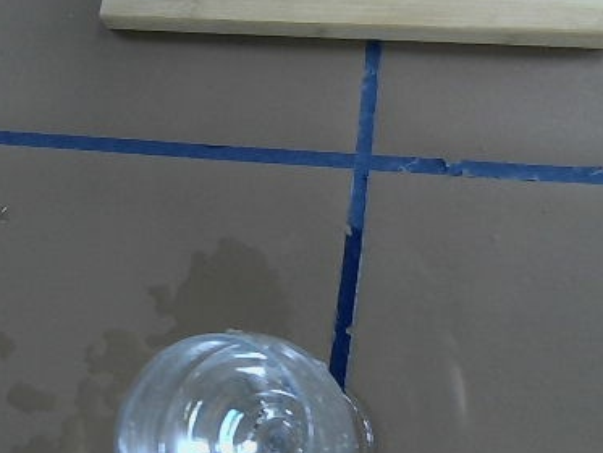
Point column 288, row 127 is at a depth of 47.3 centimeters.
Point column 555, row 304 is at a depth of 41.7 centimeters.
Point column 390, row 429 is at a depth of 41.1 centimeters.
Point column 516, row 139 is at a depth of 44.7 centimeters.
Point column 181, row 319 is at a depth of 44.8 centimeters.
